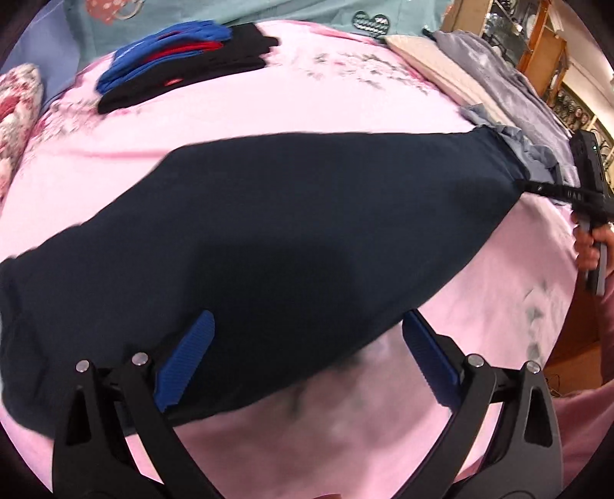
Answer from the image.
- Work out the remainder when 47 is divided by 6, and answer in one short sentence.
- The remainder is 5.
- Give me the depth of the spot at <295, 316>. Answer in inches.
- About 4.2 in.
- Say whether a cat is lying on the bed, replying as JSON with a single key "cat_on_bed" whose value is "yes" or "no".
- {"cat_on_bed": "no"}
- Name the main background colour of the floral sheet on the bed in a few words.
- Light pink.
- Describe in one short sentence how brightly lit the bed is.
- The bed is brightly and fairly evenly lit.
